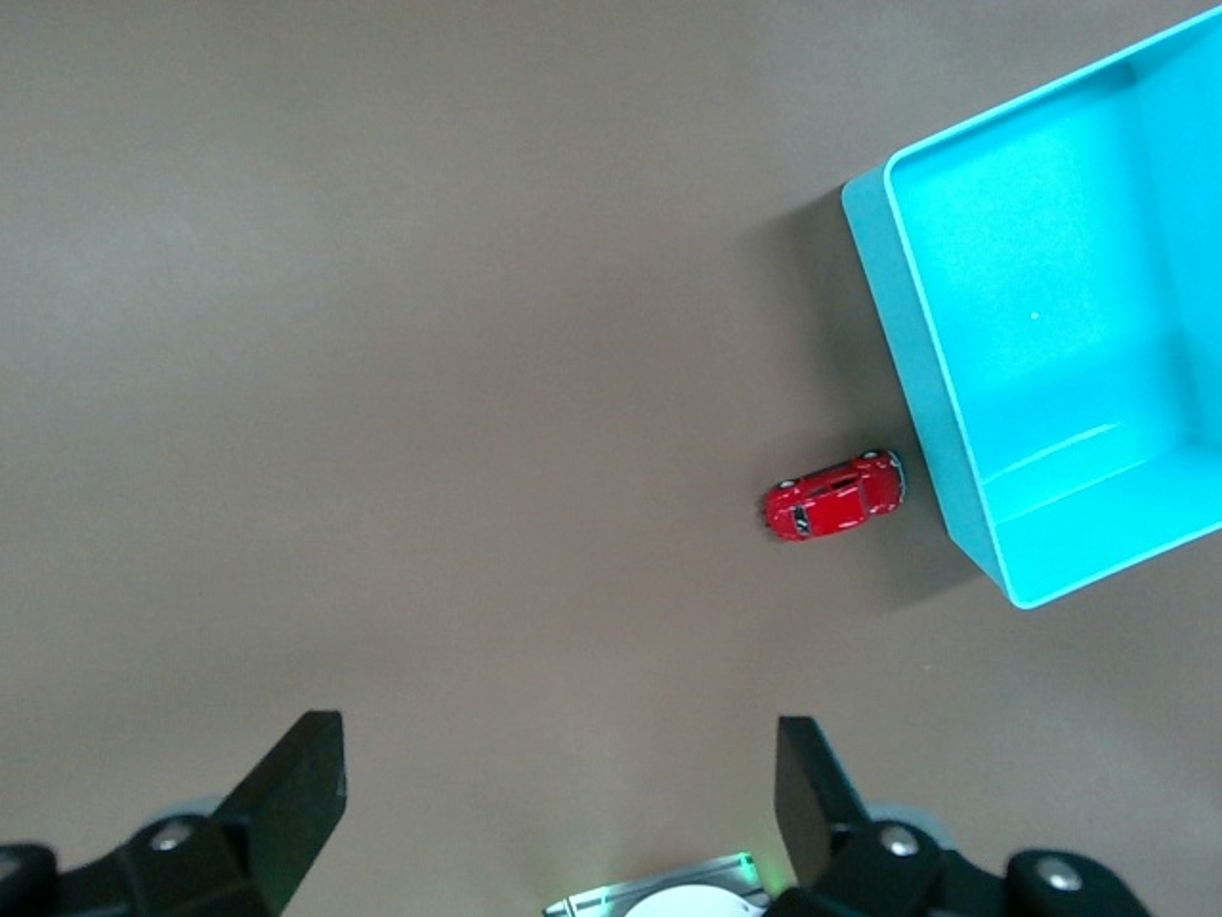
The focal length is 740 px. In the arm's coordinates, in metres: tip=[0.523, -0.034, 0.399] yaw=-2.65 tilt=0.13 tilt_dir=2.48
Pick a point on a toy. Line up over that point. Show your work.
Toy: at (833, 497)
Going straight down, the gripper lands at: (567, 418)
Gap right in the image ≈ 0.196 m
Gap up in the image ≈ -0.061 m
Image right, in the arm's axes = (cos(yaw), sin(yaw)) = (cos(-2.65), sin(-2.65)) = (-0.882, -0.472)
Image up, in the arm's axes = (-sin(yaw), cos(yaw)) = (0.472, -0.882)
Move = gap right × image right + gap up × image up = 0.196 × (-0.882, -0.472) + (-0.061) × (0.472, -0.882) = (-0.202, -0.039) m
Goal = tip + move = (0.523, -0.034) + (-0.202, -0.039) = (0.321, -0.073) m
Length of the move = √((-0.202)² + (-0.039)²) = 0.206 m
Lined up before moving (within 0.02 m)? 0.206 ≥ 0.02, so no
